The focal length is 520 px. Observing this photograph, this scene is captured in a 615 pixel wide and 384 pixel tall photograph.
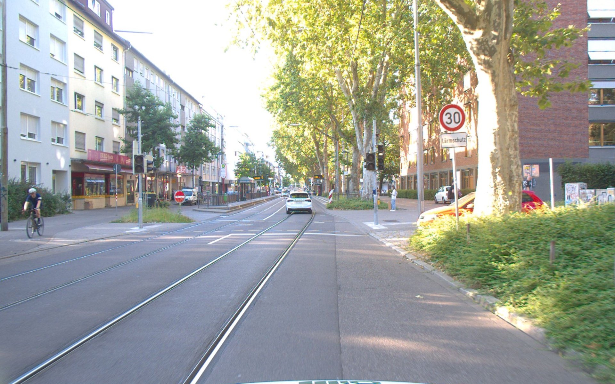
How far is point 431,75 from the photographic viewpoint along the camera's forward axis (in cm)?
3399

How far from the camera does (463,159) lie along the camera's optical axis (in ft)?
167

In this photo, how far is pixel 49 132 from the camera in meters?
34.5

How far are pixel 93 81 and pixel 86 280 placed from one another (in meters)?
37.2

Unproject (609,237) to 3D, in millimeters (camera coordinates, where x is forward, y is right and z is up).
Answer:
(7441, 4272, -670)

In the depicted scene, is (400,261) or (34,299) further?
(400,261)

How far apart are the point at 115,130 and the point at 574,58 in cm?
4291

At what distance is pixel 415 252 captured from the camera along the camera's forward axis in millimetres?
12684

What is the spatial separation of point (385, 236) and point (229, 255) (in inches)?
261

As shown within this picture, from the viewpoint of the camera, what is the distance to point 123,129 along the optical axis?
49.3 metres

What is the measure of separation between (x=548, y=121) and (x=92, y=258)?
3626 cm

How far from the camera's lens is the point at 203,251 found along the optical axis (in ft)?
43.4

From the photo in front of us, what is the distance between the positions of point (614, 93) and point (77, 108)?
41.2m

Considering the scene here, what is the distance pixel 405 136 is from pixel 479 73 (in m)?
66.0

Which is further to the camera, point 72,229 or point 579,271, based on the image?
point 72,229

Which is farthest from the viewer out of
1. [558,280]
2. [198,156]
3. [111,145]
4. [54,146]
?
[198,156]

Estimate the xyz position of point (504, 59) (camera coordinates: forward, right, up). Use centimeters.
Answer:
(1249, 464, 298)

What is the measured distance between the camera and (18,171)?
30536mm

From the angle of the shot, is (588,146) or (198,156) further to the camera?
(198,156)

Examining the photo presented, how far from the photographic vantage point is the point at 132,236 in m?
18.2

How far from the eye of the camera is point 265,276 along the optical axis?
936 cm

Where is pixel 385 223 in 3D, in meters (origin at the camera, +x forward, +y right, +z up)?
(23.55, 3.34, -1.48)

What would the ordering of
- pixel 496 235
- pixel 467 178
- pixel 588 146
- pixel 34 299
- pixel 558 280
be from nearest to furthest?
pixel 558 280 < pixel 34 299 < pixel 496 235 < pixel 588 146 < pixel 467 178
